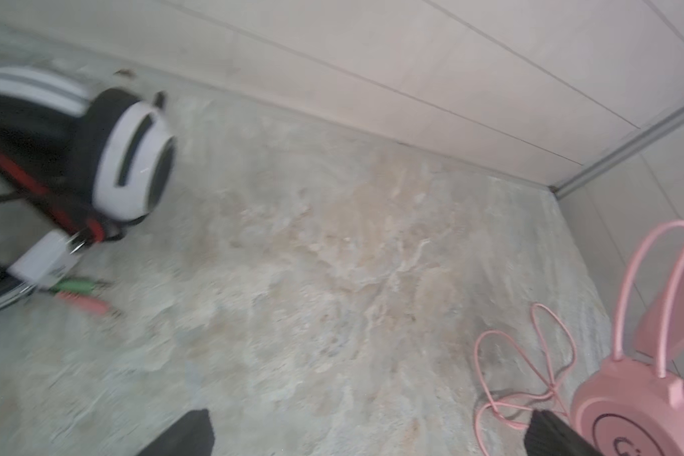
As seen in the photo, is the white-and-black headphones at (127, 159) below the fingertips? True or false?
False.

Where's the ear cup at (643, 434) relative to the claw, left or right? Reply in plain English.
The ear cup at (643, 434) is positioned to the gripper's right.

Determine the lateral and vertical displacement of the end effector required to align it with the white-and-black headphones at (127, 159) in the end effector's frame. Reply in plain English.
The in-plane displacement from the gripper axis to the white-and-black headphones at (127, 159) amounts to 179 mm left and 22 mm up.

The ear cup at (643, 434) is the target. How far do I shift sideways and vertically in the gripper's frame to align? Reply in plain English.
The alignment correction needed for the ear cup at (643, 434) in the gripper's frame is 198 mm right and 138 mm down.

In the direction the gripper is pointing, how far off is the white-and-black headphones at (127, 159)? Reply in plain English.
The white-and-black headphones at (127, 159) lies ahead of the gripper tips, along the gripper axis, by 191 mm.

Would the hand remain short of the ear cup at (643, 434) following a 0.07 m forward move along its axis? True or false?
true

